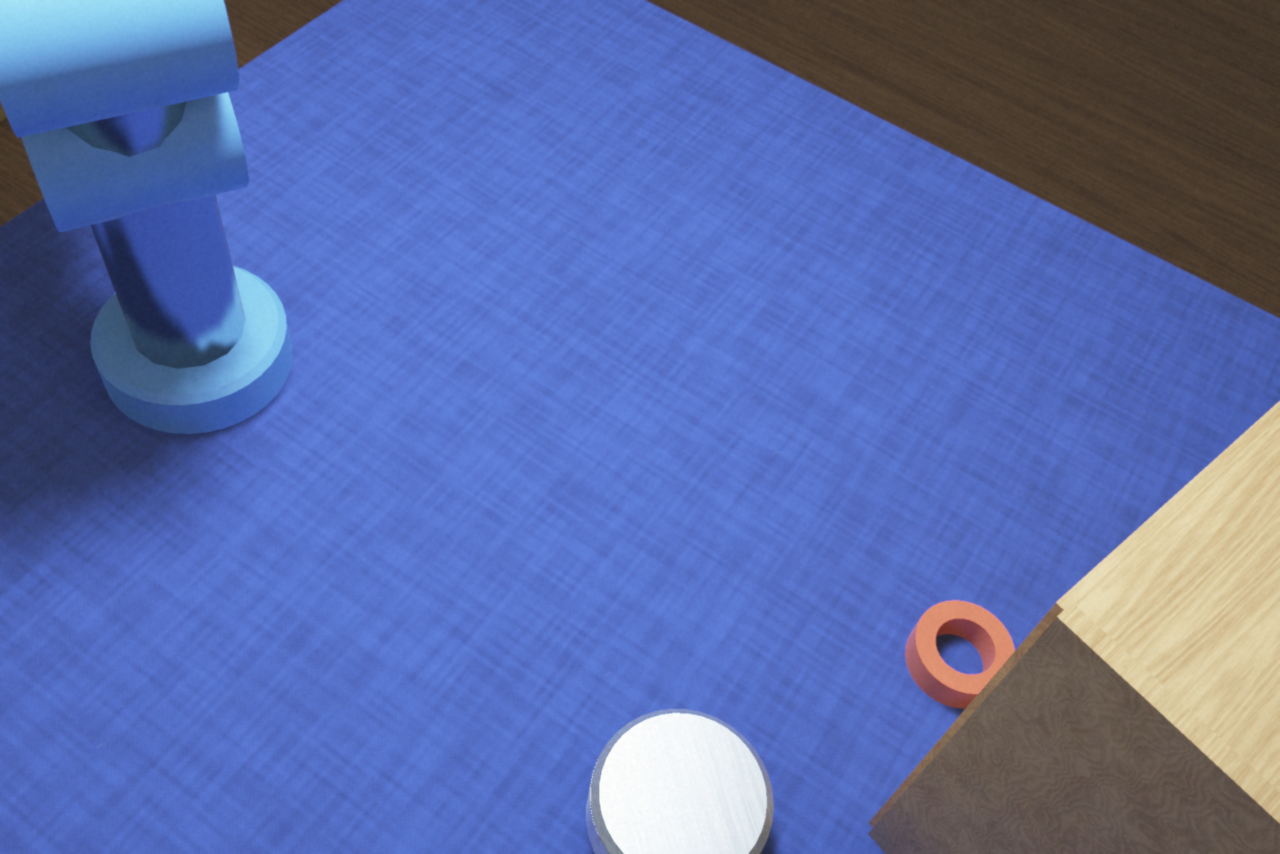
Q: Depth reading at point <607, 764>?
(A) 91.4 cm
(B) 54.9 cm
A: (B)
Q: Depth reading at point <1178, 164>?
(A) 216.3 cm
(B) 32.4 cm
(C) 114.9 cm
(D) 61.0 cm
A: (A)
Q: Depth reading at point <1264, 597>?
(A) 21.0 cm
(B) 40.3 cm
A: (B)
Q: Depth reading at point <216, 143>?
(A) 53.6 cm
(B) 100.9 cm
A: (A)
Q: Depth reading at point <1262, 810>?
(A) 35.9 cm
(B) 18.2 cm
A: (A)
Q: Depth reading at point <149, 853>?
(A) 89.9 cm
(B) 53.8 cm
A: (B)
